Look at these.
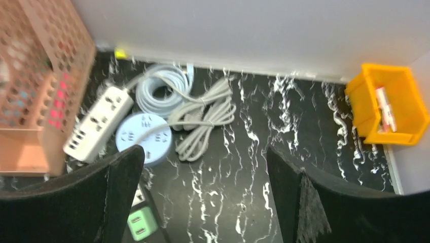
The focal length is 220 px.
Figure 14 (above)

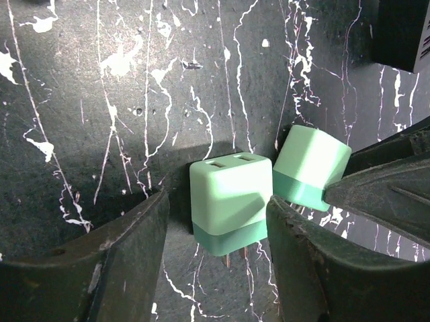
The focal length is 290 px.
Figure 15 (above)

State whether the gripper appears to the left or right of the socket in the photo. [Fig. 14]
Right
